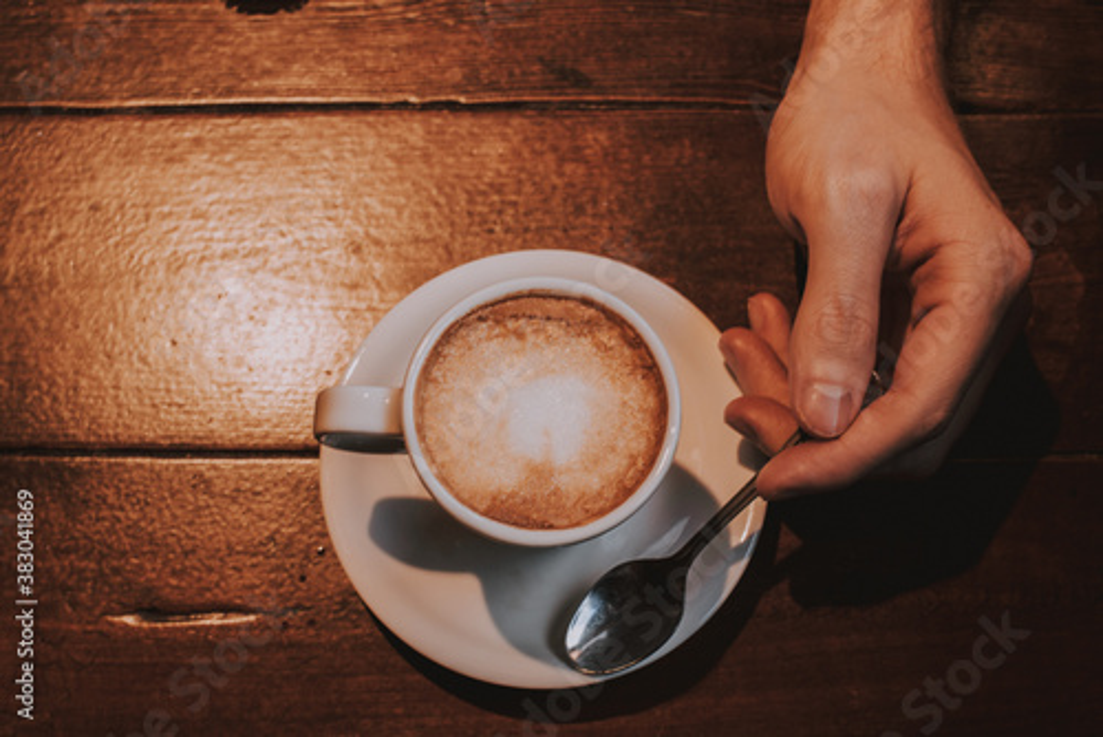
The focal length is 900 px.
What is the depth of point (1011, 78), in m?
0.377
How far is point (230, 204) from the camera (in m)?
0.358
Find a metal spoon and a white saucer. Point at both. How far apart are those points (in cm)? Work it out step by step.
Metal spoon: at (645, 599), depth: about 30.8 cm
White saucer: at (521, 583), depth: about 30.9 cm
Offset across the image: about 4.3 cm
Depth offset = 30.9 - 30.8 = 0.1 cm
Distance = sqrt(offset across the image^2 + depth offset^2) = sqrt(4.3^2 + 0.1^2) = 4.3 cm
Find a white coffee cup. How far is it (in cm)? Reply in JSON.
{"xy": [402, 415], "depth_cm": 27.6}
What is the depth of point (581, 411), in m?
0.295
